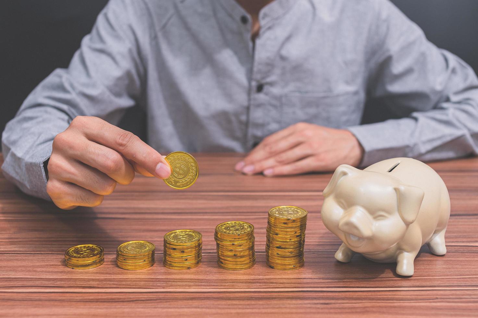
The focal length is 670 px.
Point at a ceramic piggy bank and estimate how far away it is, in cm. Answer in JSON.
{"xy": [387, 211], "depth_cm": 50.1}
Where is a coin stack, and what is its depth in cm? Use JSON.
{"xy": [286, 238], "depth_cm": 54.4}
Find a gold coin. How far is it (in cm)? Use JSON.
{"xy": [287, 213], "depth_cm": 56.1}
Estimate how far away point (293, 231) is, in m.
0.545
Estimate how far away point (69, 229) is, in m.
0.633
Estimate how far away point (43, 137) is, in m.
0.722
